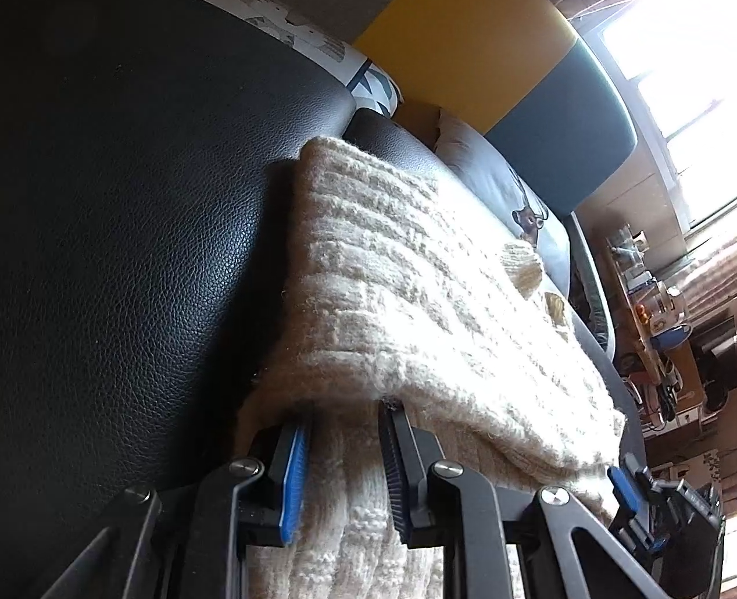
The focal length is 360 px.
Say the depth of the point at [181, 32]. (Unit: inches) Its depth is about 7.3 inches.
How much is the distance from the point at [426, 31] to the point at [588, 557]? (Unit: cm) I'd say 93.3 centimetres.
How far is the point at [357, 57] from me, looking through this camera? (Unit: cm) That's 57.9 centimetres.
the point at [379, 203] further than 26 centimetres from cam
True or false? False.
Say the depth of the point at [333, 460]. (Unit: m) 0.115 metres.
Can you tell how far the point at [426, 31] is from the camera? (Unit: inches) That's 26.3 inches.
